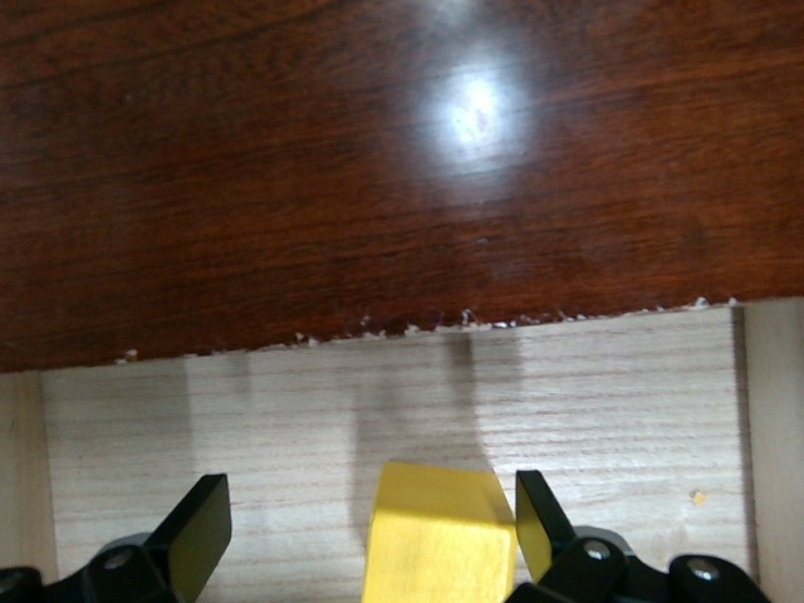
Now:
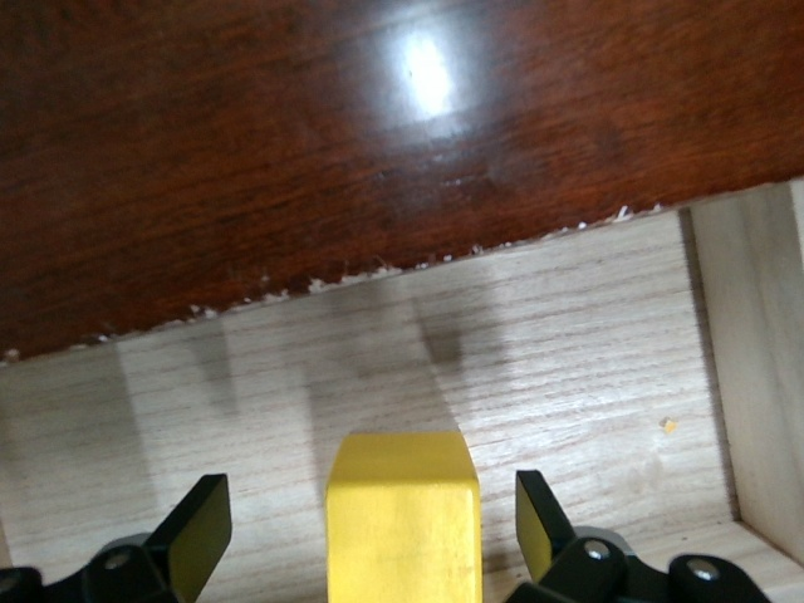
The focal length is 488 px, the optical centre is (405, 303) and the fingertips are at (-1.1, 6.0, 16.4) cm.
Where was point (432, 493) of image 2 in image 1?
[473, 532]
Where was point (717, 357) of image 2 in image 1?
[754, 437]
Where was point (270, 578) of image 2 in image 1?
[293, 589]
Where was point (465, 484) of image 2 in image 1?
[503, 528]
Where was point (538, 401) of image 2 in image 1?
[573, 455]
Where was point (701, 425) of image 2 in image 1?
[730, 501]
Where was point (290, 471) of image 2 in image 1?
[328, 489]
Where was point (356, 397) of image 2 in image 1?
[400, 427]
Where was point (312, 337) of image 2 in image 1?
[367, 364]
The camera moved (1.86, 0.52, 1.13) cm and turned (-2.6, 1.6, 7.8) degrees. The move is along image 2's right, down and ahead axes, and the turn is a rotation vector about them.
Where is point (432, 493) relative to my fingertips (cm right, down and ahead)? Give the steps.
Match in image 1: (473, 532)
Lens distortion: small
Without the rotation = (473, 532) rotated by (2.6, -1.6, -7.8) degrees = (486, 495)
Parallax in x = 486 - 432 = 54 px
Pixels from centre = 486 - 405 = 81 px
Depth = (focal length * move right - pixels from centre * move ahead) / parallax = (488 * 1.86 - 81 * 1.13) / 54 = (907.68 - 91.53) / 54 = 816.15 / 54 = 15.1 cm
Right of the camera = (x - centre x) * depth / focal length = (432 - 405) * 15.1 / 488 = 0.8 cm
Down from the camera = (y - centre y) * depth / focal length = (493 - 303) * 15.1 / 488 = 5.9 cm
Offset = (right, down, depth) - fingertips = (0.8, 5.9, 15.1) - (-1.1, 6.0, 16.4) = (1.9, -0.1, -1.3) cm
Between the fingers? yes
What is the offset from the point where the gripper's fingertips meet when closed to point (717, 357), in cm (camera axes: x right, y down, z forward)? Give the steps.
Match in image 1: (754, 437)
Lens distortion: small
Without the rotation = (754, 437) rotated by (2.6, -1.6, -7.8) degrees = (744, 365)
Parallax in x = 744 - 717 = 27 px
Pixels from centre = 744 - 405 = 339 px
Depth = (focal length * move right - pixels from centre * move ahead) / parallax = (488 * 1.86 - 339 * 1.13) / 27 = (907.68 - 383.07) / 27 = 524.61 / 27 = 19.4 cm
Right of the camera: about 12.6 cm
Down from the camera: about 2.2 cm
Offset = (right, down, depth) - fingertips = (12.6, 2.2, 19.4) - (-1.1, 6.0, 16.4) = (13.7, -3.8, 3.0) cm
Between the fingers? no
